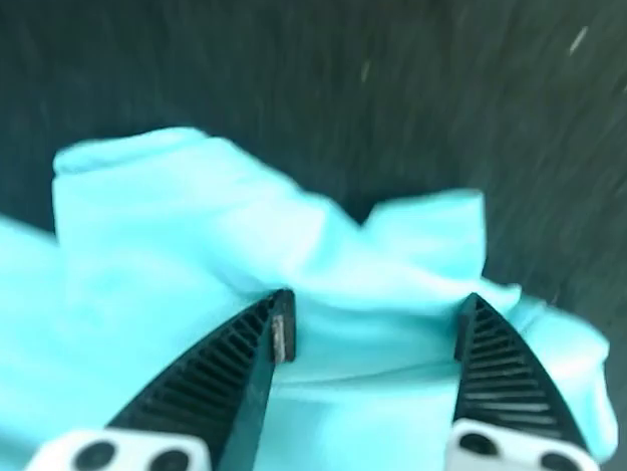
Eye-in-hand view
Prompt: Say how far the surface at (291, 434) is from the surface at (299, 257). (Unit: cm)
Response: 5.7 centimetres

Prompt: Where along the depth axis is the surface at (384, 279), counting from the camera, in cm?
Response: 12.5 centimetres

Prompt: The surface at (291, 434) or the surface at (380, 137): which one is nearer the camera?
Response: the surface at (380, 137)

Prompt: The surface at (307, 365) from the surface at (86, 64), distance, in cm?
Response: 10.0 centimetres

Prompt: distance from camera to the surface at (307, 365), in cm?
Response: 13.4 centimetres

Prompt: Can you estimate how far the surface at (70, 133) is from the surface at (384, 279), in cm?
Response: 9.4 centimetres

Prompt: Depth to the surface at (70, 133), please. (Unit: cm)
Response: 12.3 centimetres

